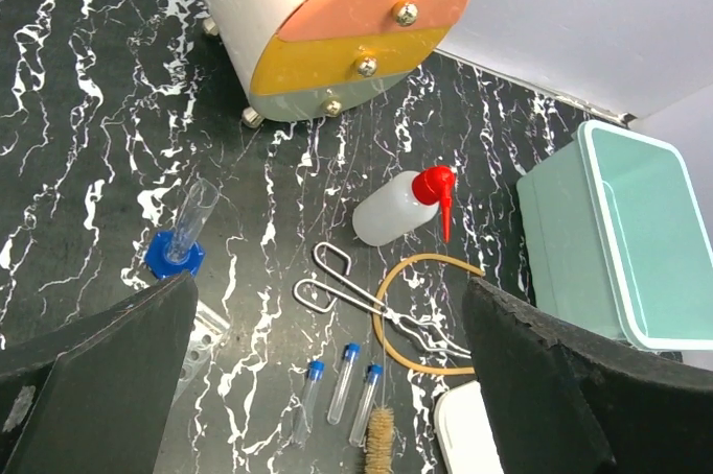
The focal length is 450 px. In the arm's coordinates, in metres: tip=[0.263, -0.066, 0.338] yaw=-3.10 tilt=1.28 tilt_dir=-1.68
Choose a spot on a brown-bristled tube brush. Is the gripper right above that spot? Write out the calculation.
Brown-bristled tube brush: at (378, 440)
Where the gripper would land: (180, 359)
Offset right in the picture ≈ 0.201 m
Offset up in the picture ≈ -0.074 m
Picture right, in the arm's axes = (cos(yaw), sin(yaw)) = (cos(-3.10), sin(-3.10)) = (-0.999, -0.042)
Picture up, in the arm's axes = (-sin(yaw), cos(yaw)) = (0.042, -0.999)
Move = offset right * picture right + offset up * picture up = 0.201 * (-0.999, -0.042) + (-0.074) * (0.042, -0.999) = (-0.204, 0.065) m
New position = tip + move = (0.263, -0.066) + (-0.204, 0.065) = (0.059, -0.001) m
Distance to move = sqrt((-0.204)^2 + 0.065^2) = 0.214 m
Lined up (within 0.02 m)? 0.214 >= 0.02, so no
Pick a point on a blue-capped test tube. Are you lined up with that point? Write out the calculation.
Blue-capped test tube: at (336, 408)
Where the gripper would land: (180, 359)
Offset right in the picture ≈ 0.159 m
Offset up in the picture ≈ -0.045 m
Picture right, in the arm's axes = (cos(yaw), sin(yaw)) = (cos(-3.10), sin(-3.10)) = (-0.999, -0.042)
Picture up, in the arm's axes = (-sin(yaw), cos(yaw)) = (0.042, -0.999)
Move = offset right * picture right + offset up * picture up = 0.159 * (-0.999, -0.042) + (-0.045) * (0.042, -0.999) = (-0.161, 0.038) m
New position = tip + move = (0.263, -0.066) + (-0.161, 0.038) = (0.102, -0.028) m
Distance to move = sqrt((-0.161)^2 + 0.038^2) = 0.165 m
Lined up (within 0.02 m)? 0.165 >= 0.02, so no
